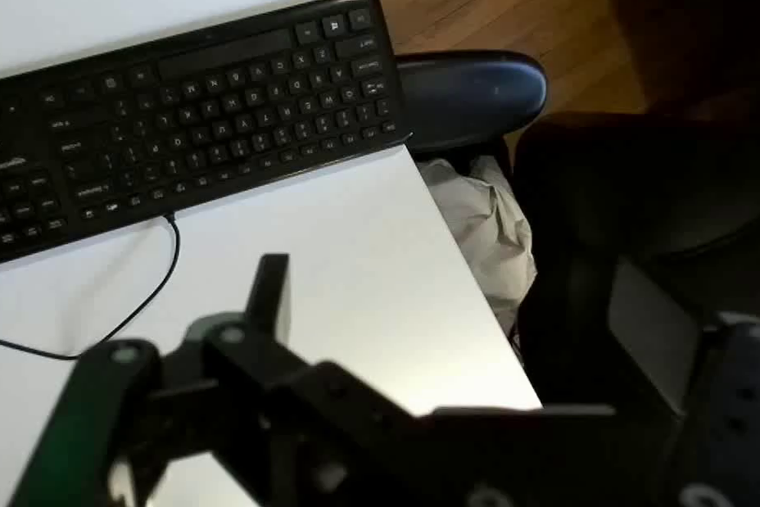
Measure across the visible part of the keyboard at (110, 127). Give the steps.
True span ≈ 13.6 cm
Opposite edges: (92, 56), (134, 222)
Span in the image = √((134 − 92)² + (222 − 56)²) = 171 px
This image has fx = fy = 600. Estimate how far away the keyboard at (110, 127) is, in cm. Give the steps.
Depth = focal length × true span / span in the image = 600 × 13.6 / 171 = 47.7 cm
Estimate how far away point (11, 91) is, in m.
0.468
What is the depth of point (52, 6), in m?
0.474
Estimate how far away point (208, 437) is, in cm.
11.6
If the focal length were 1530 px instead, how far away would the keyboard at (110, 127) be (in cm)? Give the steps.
Depth = focal length × true span / span in the image = 1530 × 13.6 / 171 = 121.7 cm
